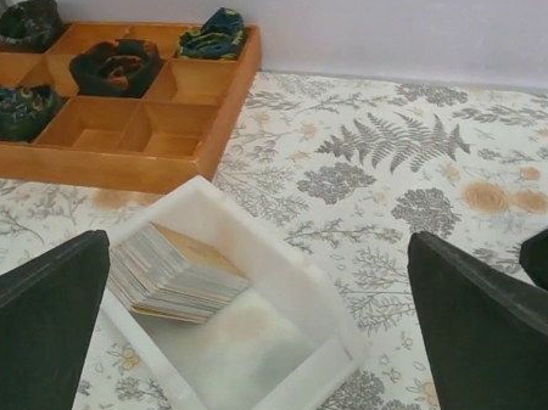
- What side-to-side motion aligns the claw with the white plastic tray at (249,369)?
- That's 0.5 inches to the left.
